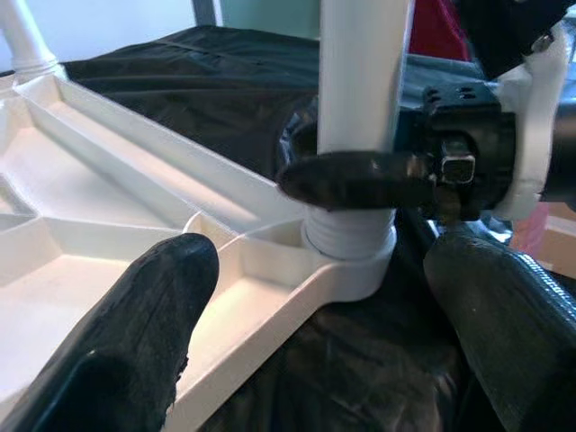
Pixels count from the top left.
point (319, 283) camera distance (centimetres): 17.7
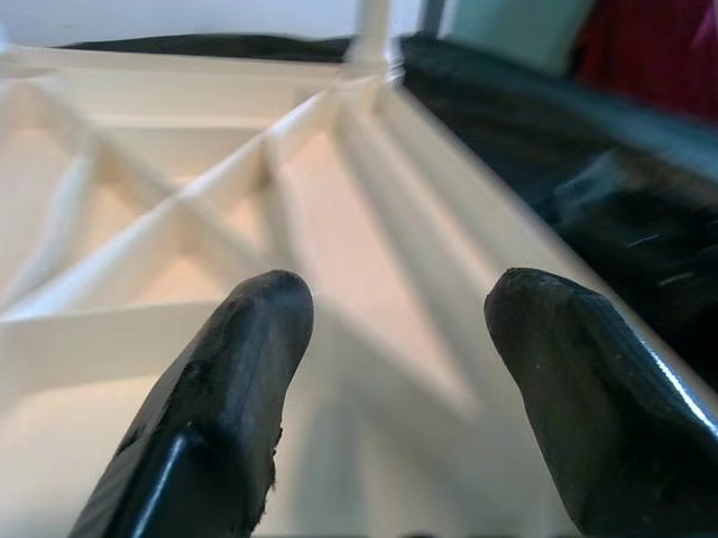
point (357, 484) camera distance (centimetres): 11.5
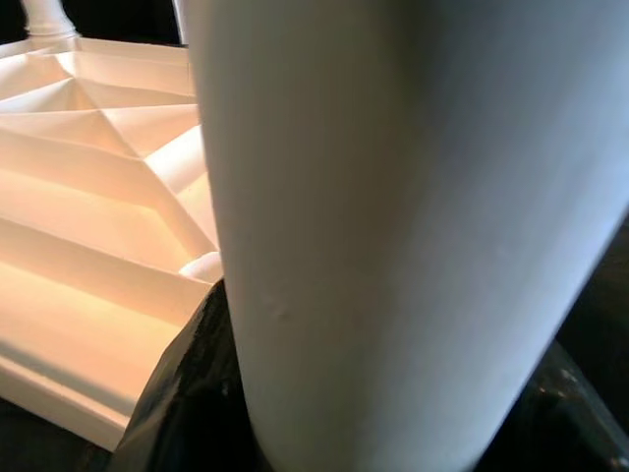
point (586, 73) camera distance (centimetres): 3.9
